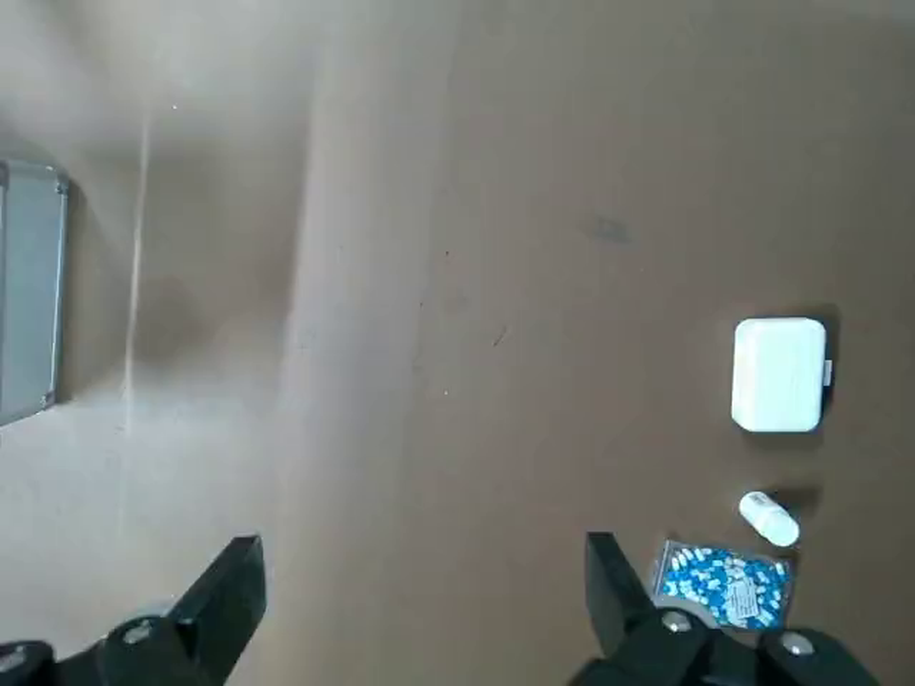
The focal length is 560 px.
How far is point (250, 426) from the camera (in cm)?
58.0
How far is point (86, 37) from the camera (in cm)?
52.8
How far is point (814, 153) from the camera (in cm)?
51.7
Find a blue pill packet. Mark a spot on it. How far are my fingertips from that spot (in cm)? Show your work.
Where the fingertips would meet: at (429, 539), depth ≈ 15.6 cm
Blue pill packet: at (741, 586), depth ≈ 57.4 cm
Ahead = object depth - fingertip depth = 57.4 - 15.6 = 41.8 cm
Right of the fingertips ≈ 30.3 cm
Down from the fingertips ≈ 19.8 cm
Straight-line distance = √(ahead² + right² + down²) = √(41.8² + 30.3² + 19.8²) = 55.3 cm
